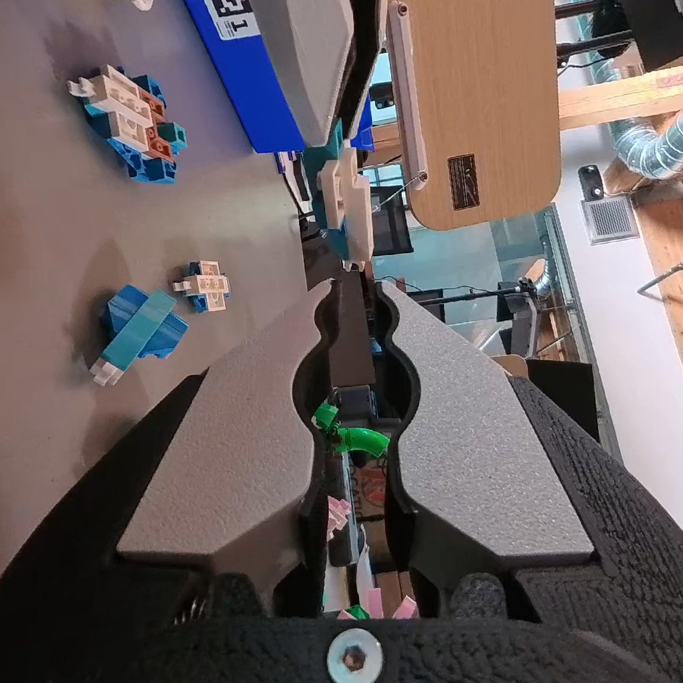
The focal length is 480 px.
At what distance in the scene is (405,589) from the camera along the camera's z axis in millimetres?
3771

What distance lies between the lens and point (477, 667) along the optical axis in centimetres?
5.0

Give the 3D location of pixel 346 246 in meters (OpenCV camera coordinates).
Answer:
(0.002, -0.028, 0.139)

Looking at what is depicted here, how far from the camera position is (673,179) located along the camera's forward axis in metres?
3.916

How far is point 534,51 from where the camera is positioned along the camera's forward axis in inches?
24.25

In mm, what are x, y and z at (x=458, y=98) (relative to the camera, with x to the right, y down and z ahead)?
(154, -319, 610)

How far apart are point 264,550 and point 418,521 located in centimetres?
2.2

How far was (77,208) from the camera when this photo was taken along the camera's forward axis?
0.491 ft

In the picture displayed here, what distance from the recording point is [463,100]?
613mm

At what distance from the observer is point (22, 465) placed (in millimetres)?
115

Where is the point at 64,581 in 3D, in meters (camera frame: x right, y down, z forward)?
(-0.035, 0.030, 0.064)

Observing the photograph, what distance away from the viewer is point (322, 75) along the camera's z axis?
0.105 metres

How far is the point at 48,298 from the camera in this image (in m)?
0.131
